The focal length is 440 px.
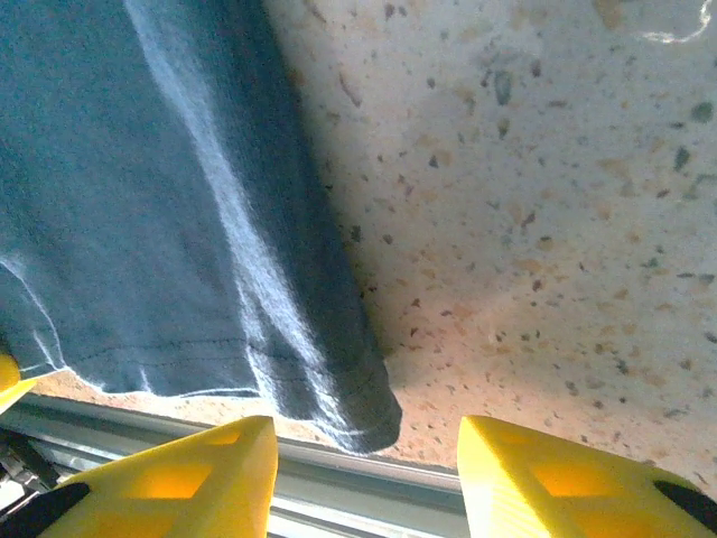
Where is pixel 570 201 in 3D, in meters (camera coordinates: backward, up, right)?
(-0.074, 0.012, 0.036)

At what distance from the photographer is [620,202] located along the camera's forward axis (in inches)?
2.79

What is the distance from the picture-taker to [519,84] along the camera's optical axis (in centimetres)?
6.7

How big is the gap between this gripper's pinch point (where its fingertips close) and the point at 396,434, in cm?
2.5

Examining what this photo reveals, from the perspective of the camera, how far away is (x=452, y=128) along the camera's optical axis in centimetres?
7.5

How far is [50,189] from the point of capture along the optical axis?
0.13m

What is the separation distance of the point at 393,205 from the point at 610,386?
0.06m

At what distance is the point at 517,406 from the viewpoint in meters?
0.10

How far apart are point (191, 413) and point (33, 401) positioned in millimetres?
185

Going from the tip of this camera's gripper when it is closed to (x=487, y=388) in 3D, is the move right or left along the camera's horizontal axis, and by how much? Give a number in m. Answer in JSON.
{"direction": "right", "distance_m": 0.030}

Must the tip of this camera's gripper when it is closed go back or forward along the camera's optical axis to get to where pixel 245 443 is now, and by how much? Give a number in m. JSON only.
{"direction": "back", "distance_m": 0.017}

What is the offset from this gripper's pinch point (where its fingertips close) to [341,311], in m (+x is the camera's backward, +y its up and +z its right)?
(-0.007, 0.026, -0.006)

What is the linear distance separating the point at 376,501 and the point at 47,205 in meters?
0.15

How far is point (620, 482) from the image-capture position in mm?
63

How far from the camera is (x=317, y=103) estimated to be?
8.3cm

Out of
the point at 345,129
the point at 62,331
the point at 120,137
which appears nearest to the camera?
the point at 345,129

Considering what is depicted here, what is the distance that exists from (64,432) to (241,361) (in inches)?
9.02

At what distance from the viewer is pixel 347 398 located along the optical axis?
10.5 cm

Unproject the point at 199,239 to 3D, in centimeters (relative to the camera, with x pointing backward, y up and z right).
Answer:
(-11.5, 0.9, -4.2)

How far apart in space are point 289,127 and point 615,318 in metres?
0.07

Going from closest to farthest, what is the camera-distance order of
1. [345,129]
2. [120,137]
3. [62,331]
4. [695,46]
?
[695,46] → [345,129] → [120,137] → [62,331]

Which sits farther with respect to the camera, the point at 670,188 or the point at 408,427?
the point at 408,427

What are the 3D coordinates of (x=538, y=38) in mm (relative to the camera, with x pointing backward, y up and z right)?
(-63, 34, 26)

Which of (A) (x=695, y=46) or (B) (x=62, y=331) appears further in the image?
(B) (x=62, y=331)

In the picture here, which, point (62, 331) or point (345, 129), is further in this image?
point (62, 331)

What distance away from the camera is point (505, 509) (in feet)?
0.21

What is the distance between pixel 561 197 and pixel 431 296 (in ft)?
0.11
